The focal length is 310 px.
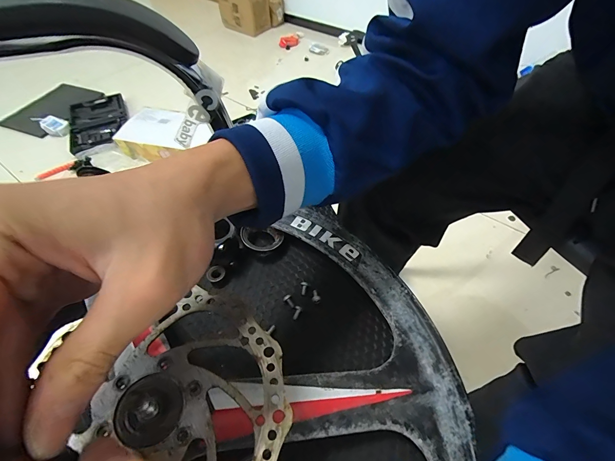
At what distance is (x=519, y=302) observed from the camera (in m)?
0.758

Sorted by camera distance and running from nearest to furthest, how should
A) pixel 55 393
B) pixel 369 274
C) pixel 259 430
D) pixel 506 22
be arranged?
1. pixel 55 393
2. pixel 259 430
3. pixel 506 22
4. pixel 369 274

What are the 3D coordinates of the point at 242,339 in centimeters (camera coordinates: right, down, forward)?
(-4.3, 7.2, 20.5)

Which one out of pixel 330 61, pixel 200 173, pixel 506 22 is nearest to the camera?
pixel 200 173

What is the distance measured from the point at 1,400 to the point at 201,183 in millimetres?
101

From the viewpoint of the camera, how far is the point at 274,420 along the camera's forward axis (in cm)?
17.9

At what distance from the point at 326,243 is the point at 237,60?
1628 millimetres

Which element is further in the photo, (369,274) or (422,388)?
(369,274)

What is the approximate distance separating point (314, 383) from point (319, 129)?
17.9cm

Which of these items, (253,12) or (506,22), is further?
(253,12)

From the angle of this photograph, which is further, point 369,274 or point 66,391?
point 369,274

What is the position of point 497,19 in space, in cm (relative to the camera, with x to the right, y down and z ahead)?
(12.4, -13.7, 20.1)

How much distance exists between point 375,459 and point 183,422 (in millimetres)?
138

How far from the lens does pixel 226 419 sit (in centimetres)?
20.2

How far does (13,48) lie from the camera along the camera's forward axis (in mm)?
244

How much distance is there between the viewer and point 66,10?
23.5cm

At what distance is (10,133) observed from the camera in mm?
1196

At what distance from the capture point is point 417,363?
24.5 centimetres

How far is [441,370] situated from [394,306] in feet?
0.198

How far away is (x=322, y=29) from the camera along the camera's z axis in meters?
1.577

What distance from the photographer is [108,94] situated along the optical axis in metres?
1.295

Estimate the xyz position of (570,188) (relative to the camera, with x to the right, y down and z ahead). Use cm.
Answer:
(30.0, -4.8, 35.3)

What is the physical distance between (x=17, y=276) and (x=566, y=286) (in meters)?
1.010
